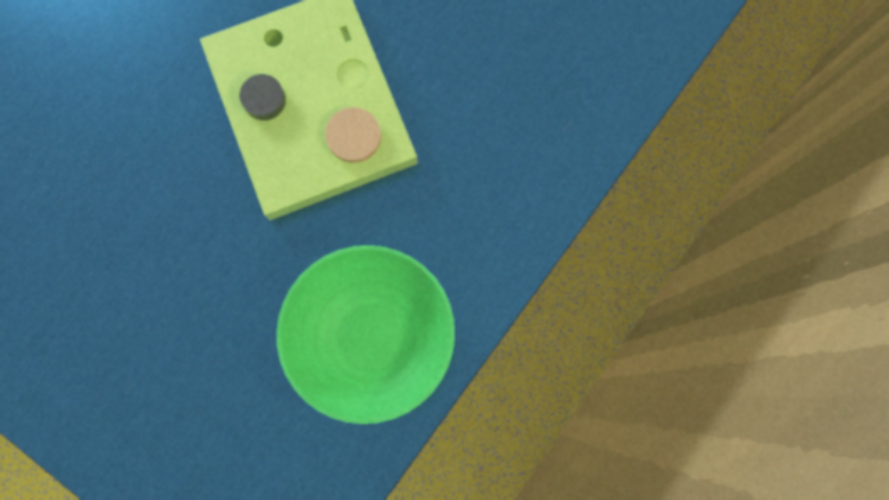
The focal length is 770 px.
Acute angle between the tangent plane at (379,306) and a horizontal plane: 5 deg
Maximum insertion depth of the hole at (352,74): 0.4 centimeters
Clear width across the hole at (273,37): 1.9 centimeters
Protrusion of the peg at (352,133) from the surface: 1.0 centimeters
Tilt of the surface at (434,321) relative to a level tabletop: 56 deg
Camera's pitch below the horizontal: 79 deg
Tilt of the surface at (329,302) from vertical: 47 deg
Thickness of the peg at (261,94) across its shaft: 4.1 centimeters
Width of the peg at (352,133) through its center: 5.1 centimeters
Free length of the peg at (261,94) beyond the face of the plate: 1.5 centimeters
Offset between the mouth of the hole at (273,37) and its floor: 1.8 centimeters
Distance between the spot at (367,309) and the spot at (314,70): 23.4 centimeters
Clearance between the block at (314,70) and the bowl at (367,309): 7.1 centimeters
